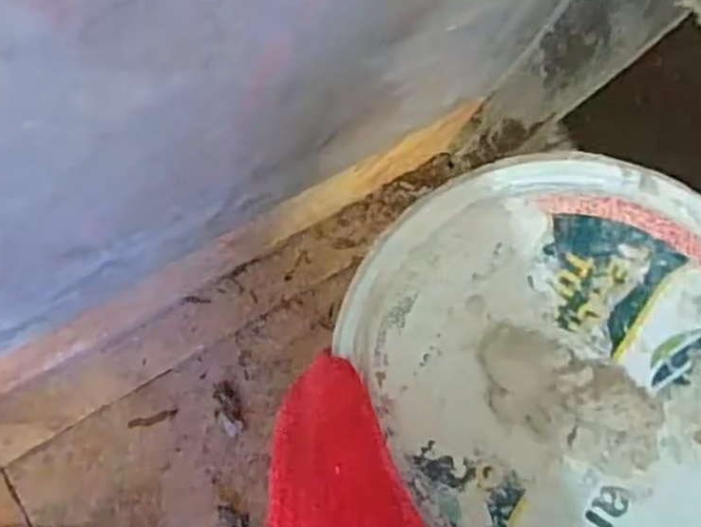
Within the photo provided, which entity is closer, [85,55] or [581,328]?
[85,55]

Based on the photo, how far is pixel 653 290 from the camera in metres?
0.297

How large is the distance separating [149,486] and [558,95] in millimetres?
367

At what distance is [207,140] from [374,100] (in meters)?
0.121

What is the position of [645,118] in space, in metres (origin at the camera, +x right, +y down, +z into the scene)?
(0.200, -0.101, 0.536)

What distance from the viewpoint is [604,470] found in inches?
11.47

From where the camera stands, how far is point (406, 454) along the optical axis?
29.0 cm

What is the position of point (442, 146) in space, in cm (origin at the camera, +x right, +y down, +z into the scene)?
(6.6, -9.0, 56.7)

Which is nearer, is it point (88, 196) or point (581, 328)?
point (88, 196)

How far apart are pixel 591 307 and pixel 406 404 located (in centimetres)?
8.0

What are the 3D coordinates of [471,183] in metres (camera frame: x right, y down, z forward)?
(0.047, -0.033, 0.306)

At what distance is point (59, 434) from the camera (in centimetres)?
48.0

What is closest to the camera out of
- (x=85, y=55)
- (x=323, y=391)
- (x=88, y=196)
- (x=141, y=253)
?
(x=85, y=55)

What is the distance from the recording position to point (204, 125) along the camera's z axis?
0.255 metres

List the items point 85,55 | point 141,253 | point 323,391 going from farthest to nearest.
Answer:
point 141,253, point 323,391, point 85,55

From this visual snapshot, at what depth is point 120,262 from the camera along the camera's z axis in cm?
35.5

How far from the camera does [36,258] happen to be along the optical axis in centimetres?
28.4

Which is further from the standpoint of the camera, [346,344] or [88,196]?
[346,344]

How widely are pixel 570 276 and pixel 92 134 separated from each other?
0.188m

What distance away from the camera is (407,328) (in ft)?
0.970

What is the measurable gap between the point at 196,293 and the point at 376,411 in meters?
0.266

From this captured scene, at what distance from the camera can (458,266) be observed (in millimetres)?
299

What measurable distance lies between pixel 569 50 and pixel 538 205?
175 millimetres
